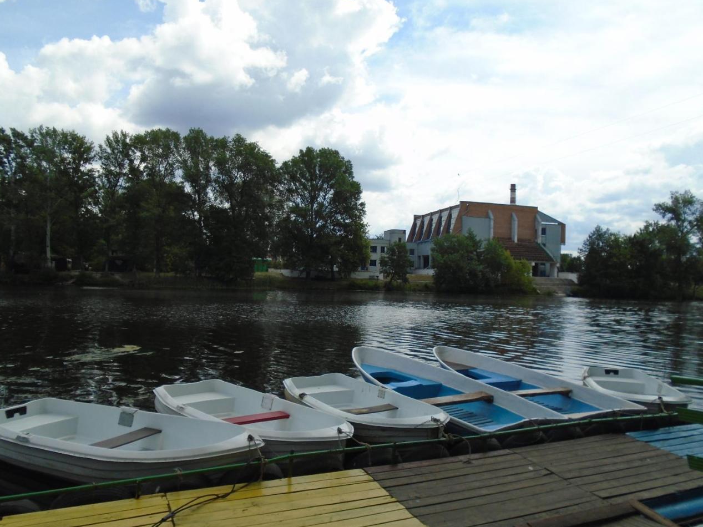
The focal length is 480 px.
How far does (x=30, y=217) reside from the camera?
5222cm

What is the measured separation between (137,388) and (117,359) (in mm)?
3775

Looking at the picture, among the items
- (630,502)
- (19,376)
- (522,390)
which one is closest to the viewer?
(630,502)

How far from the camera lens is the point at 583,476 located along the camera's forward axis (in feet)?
18.9

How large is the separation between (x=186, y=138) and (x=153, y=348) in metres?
45.2

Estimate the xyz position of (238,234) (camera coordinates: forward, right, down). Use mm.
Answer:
(58443, -13821, -3558)

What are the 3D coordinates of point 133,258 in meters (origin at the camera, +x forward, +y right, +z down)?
(57.42, -26.16, -0.64)

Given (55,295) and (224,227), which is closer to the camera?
(55,295)

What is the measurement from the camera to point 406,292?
68.6m

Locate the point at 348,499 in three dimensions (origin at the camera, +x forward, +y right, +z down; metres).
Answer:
(4.84, -0.03, 2.38)

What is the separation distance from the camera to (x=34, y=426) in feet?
22.4

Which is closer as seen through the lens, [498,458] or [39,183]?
[498,458]

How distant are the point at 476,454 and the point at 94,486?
4.53m

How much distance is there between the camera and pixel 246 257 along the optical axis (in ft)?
193

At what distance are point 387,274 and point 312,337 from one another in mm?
50581

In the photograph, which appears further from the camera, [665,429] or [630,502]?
[665,429]

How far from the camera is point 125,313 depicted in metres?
27.7

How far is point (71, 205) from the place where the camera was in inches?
2231

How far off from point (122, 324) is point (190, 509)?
67.9ft

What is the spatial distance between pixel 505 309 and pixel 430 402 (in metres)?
35.7

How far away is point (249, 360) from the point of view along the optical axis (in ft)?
52.2

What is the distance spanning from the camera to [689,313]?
142ft

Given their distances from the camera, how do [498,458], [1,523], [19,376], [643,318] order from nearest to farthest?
[1,523] → [498,458] → [19,376] → [643,318]
